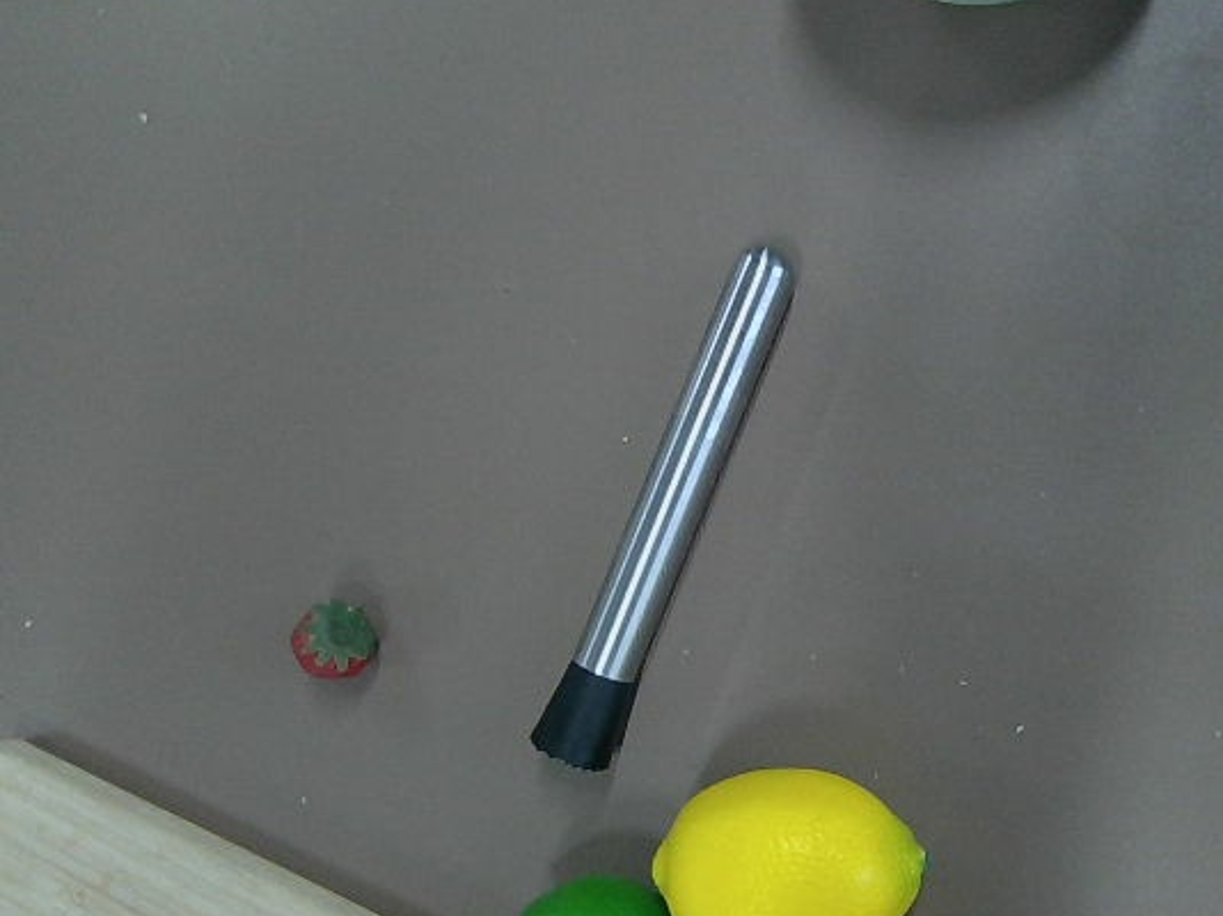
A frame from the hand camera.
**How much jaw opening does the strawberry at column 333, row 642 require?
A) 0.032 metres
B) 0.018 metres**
A)

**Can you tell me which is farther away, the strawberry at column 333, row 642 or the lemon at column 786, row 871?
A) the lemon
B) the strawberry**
B)

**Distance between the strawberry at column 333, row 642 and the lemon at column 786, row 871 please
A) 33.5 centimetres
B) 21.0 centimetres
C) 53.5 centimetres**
B)

